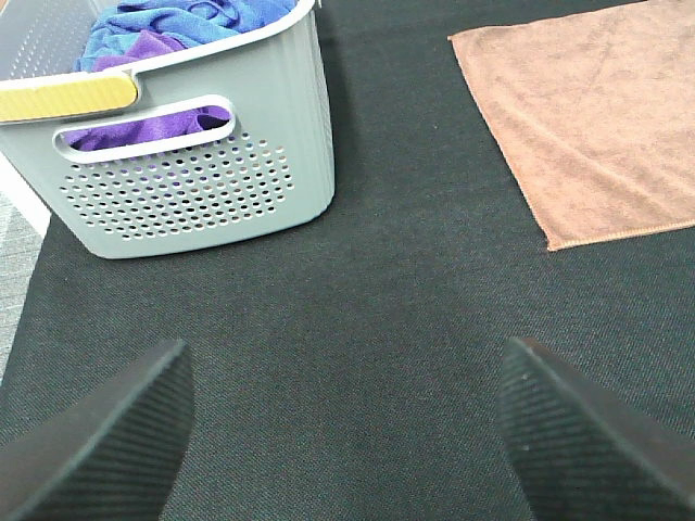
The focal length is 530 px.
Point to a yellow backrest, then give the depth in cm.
I don't see any yellow backrest in this image.

Can you tell how far the spot at pixel <646, 345> is from the camera? Use a full sentence.
In this image, the depth of the spot at pixel <646, 345> is roughly 37 cm.

Estimate how far the spot at pixel <281, 356> lies from the spot at pixel <288, 205> in the physical scene. Use a full sentence.
The distance of the spot at pixel <288, 205> from the spot at pixel <281, 356> is about 13 cm.

At which pixel can you see a crumpled blue cloth, and how far away, in cm?
<186, 16>, 54 cm

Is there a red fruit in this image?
no

